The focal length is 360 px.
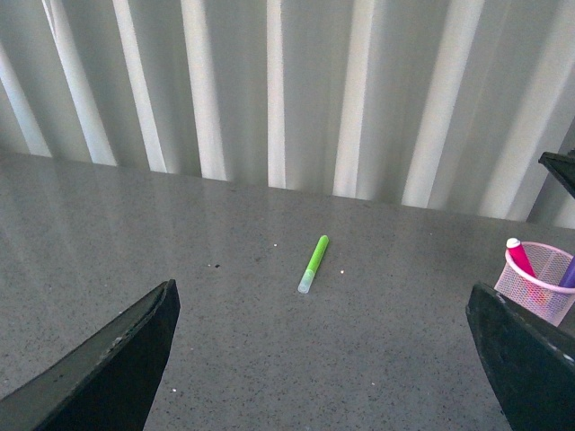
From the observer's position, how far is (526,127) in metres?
0.605

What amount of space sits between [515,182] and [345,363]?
1.592ft

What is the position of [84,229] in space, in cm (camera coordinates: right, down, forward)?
(-35.4, 1.5, 62.0)

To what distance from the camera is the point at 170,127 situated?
30.81 inches

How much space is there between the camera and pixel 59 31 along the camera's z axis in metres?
0.689

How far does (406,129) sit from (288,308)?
415 mm

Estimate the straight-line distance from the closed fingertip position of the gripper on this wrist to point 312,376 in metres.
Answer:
0.327

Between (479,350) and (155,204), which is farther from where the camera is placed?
(155,204)

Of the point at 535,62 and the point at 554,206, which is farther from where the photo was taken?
the point at 554,206

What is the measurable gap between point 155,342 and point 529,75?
0.698m

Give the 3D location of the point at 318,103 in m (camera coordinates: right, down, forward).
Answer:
(0.059, -0.222, 0.678)

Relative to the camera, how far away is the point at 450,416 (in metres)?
0.358

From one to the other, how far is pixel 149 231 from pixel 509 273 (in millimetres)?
545

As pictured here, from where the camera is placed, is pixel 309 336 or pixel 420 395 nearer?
pixel 420 395

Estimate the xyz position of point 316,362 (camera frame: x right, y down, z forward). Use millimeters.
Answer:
(33, 162, 408)

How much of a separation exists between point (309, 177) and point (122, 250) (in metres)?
0.395

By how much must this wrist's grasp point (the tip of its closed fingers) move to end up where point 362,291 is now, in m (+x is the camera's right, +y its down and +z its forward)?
(0.098, 0.079, 0.409)

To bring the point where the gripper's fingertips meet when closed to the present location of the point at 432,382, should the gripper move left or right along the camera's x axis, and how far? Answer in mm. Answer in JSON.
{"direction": "right", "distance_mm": 150}

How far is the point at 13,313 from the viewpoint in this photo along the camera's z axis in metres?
0.454

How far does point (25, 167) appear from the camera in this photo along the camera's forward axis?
830mm

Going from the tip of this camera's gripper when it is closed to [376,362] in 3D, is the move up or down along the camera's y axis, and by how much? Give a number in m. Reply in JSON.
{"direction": "down", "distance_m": 0.141}

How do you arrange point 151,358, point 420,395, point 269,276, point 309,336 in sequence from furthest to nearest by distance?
point 269,276 → point 309,336 → point 420,395 → point 151,358

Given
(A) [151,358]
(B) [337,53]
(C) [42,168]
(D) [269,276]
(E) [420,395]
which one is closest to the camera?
(A) [151,358]

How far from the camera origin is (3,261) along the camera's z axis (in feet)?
1.773

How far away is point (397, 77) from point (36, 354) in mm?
656

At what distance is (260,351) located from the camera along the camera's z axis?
1.370 feet

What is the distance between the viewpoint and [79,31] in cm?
69.9
